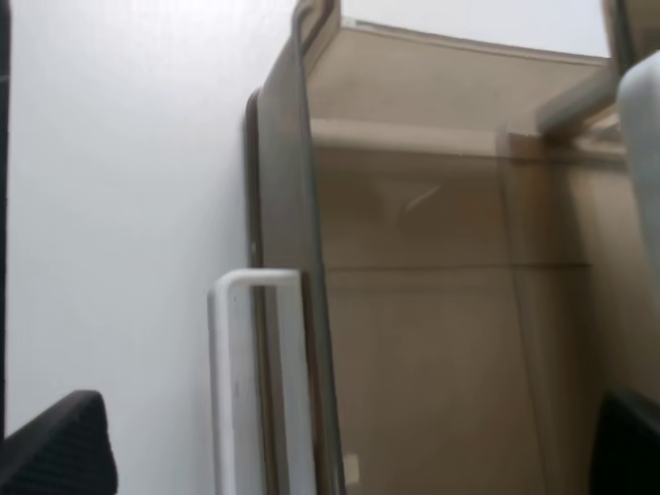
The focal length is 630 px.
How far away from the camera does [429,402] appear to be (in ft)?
1.072

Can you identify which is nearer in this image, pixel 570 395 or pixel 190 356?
pixel 190 356

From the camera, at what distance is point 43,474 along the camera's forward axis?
0.333 feet

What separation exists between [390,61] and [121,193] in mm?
137

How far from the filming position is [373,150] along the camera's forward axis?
348 millimetres

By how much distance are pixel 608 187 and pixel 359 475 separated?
0.803 feet

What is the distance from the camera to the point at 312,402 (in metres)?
0.226

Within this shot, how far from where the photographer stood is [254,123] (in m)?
0.315

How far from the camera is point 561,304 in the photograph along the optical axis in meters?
0.373

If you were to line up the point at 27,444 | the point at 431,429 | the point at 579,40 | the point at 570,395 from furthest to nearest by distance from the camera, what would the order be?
the point at 579,40, the point at 570,395, the point at 431,429, the point at 27,444

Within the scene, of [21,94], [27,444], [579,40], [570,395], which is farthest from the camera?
[579,40]

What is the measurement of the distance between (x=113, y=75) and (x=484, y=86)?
18.2cm

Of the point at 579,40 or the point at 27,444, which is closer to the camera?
the point at 27,444

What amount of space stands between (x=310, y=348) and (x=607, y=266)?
9.55 inches

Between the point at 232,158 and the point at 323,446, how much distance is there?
0.157 meters

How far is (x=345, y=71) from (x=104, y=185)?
0.122 m

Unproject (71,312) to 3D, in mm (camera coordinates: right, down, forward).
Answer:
(-112, 27, 273)

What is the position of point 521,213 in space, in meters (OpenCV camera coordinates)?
(0.113, -0.021, 0.378)

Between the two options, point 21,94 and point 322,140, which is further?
point 322,140

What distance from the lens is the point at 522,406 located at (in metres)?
0.347

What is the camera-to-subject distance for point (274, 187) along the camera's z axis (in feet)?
0.916

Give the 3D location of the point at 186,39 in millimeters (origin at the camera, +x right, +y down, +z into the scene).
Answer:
(-74, -106, 319)

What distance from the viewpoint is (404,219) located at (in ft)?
1.137
